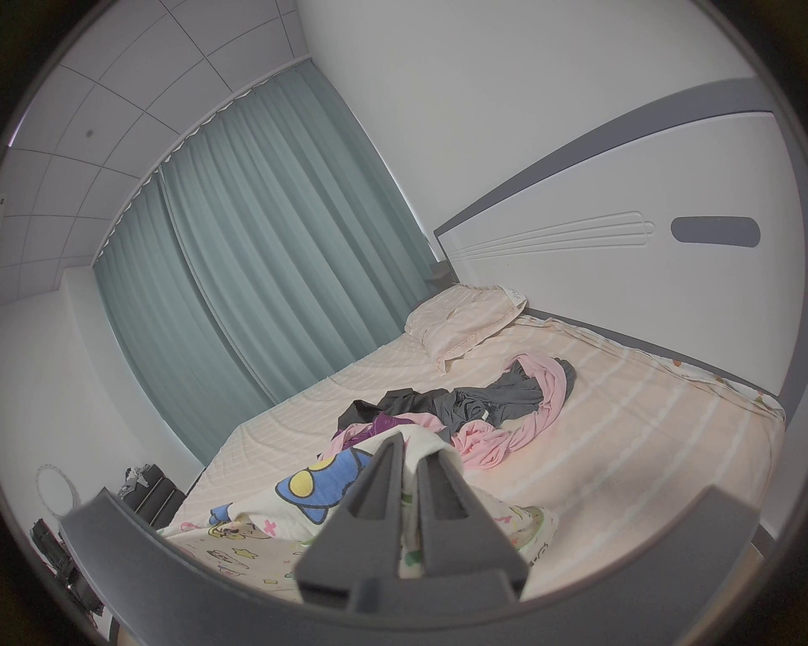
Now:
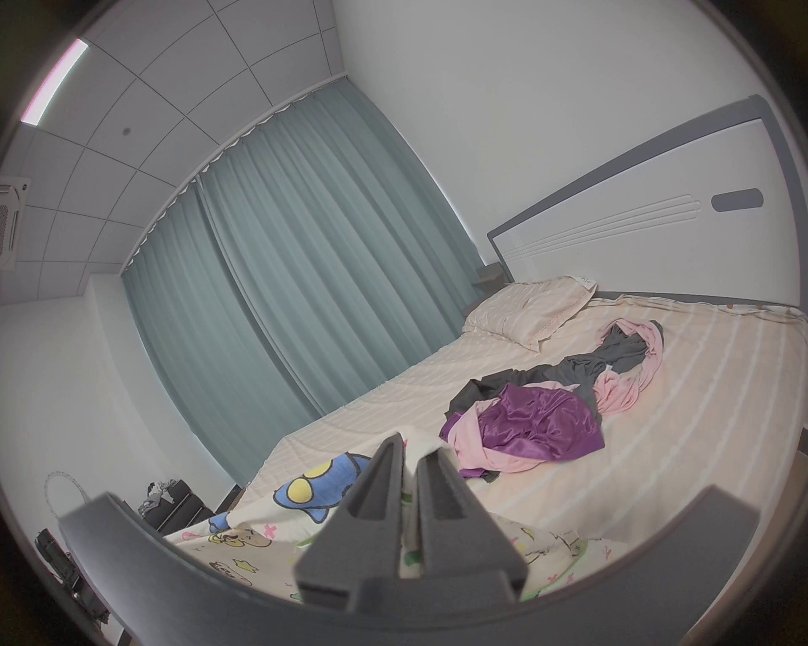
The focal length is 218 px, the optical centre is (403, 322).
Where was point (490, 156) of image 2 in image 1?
[428, 151]
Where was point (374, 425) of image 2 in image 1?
[301, 423]
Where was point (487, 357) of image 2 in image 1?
[405, 367]
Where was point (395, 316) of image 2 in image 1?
[342, 312]
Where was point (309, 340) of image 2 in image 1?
[261, 333]
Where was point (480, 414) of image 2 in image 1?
[350, 438]
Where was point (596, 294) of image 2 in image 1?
[526, 311]
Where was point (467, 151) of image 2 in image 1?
[409, 144]
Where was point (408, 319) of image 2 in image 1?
[355, 314]
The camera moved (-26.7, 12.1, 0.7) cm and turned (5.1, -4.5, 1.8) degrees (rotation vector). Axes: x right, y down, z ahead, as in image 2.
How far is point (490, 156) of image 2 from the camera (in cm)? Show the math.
In image 1: (428, 151)
Lens distortion: too large to triangulate
Estimated depth ~ 84.8 cm
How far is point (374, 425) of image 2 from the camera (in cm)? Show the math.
In image 1: (301, 423)
Lens distortion: too large to triangulate
Estimated depth ~ 90.1 cm
